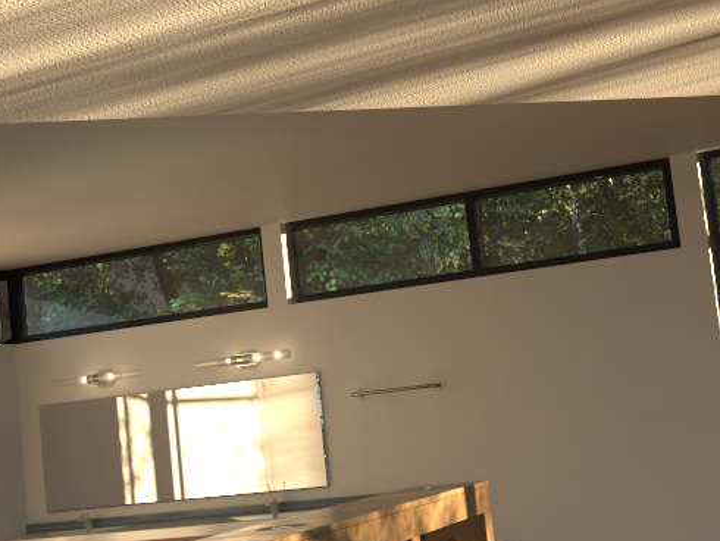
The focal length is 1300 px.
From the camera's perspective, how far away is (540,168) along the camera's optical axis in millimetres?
6495

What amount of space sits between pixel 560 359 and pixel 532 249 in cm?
65

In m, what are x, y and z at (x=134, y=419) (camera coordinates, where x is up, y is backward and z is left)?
(-0.92, -8.04, 1.39)

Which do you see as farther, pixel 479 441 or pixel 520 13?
pixel 479 441

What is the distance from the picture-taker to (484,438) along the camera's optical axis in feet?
23.7

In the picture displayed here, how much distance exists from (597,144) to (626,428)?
1.92 m

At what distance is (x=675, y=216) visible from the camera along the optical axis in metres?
6.97

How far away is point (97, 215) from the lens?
559 centimetres

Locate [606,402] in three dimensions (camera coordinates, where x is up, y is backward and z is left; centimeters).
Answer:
(-71, -697, -133)

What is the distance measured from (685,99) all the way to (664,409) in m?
2.82

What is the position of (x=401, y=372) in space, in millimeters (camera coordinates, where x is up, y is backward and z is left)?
(-584, -7422, -240)

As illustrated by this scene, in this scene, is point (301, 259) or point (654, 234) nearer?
point (654, 234)

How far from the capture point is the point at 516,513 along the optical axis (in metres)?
7.11

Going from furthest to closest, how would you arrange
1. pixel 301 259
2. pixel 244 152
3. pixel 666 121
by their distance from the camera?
pixel 301 259 > pixel 666 121 > pixel 244 152

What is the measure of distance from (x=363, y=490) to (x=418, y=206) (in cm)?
167

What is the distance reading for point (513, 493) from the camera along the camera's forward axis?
7.13m

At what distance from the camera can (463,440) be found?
7255mm

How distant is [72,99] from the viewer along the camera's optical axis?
293 cm

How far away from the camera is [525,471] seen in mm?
7112

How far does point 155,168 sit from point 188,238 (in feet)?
12.7

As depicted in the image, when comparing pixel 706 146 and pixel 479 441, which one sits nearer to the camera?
pixel 706 146

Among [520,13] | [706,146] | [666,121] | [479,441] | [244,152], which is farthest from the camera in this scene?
[479,441]

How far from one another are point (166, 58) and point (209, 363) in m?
5.06
